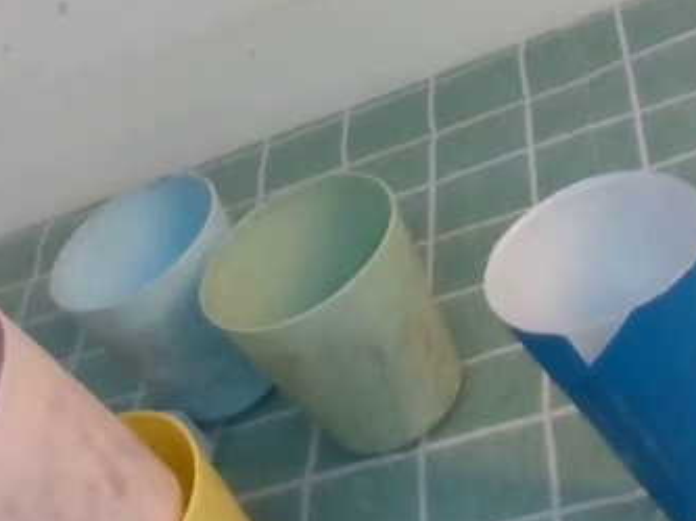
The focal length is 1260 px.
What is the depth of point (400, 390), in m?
0.458
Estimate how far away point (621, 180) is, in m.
0.332
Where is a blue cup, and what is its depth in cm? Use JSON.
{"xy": [607, 277], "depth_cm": 34.0}
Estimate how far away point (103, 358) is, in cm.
61.6
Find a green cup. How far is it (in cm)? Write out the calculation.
Location: (314, 239)
Edge pixels: (256, 210), (450, 404)
Apparent size = √((450 - 256)² + (404 - 210)²) = 274 px
Actual size ≈ 10.5 cm
Distance from the camera = focal length · actual size / apparent size = 1260 · 10.5 / 274 = 48.3 cm
